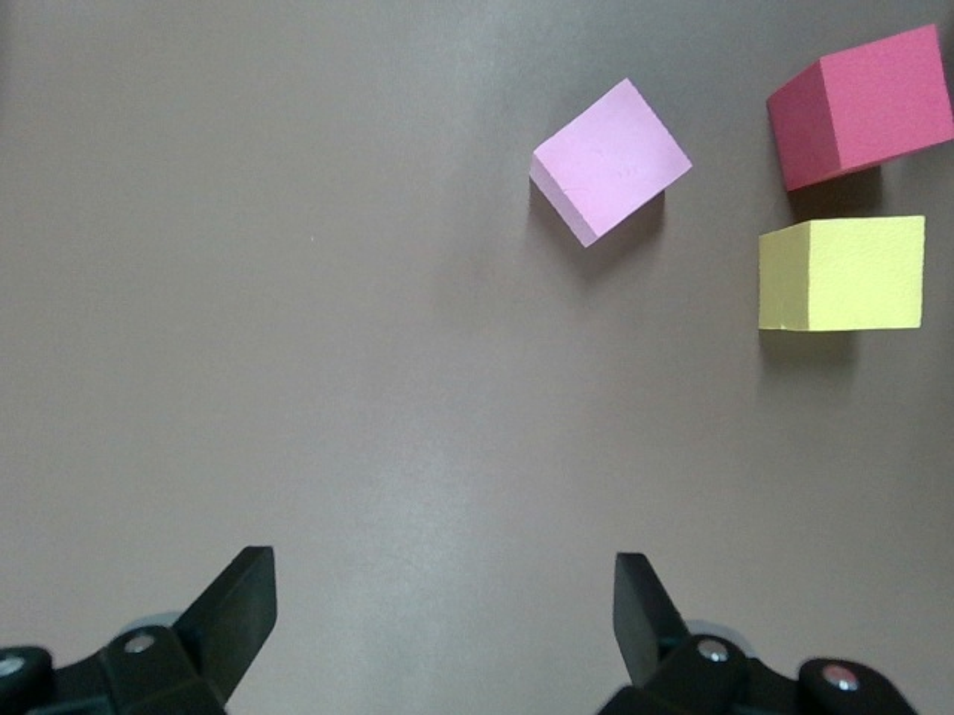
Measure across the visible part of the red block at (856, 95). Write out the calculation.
Real size ≈ 6.1 cm
Edges: (843, 51), (877, 164)
Size in the image = √((877 - 843)² + (164 - 51)²) = 118 px
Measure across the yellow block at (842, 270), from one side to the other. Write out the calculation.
Real size ≈ 6.0 cm
Edges: (842, 218), (842, 331)
Size in the image = 331 - 218 = 113 px
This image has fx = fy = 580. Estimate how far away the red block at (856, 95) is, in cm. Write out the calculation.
Depth = focal length · real size / size in the image = 580 · 6.1 / 118 = 30.0 cm
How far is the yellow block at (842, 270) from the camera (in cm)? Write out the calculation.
Depth = focal length · real size / size in the image = 580 · 6.0 / 113 = 30.8 cm
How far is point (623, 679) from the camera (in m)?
0.399
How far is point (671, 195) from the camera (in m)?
0.368
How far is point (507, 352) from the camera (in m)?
0.383
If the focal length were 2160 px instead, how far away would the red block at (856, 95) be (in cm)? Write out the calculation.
Depth = focal length · real size / size in the image = 2160 · 6.1 / 118 = 111.7 cm
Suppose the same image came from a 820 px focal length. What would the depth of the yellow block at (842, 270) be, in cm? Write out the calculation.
Depth = focal length · real size / size in the image = 820 · 6.0 / 113 = 43.5 cm
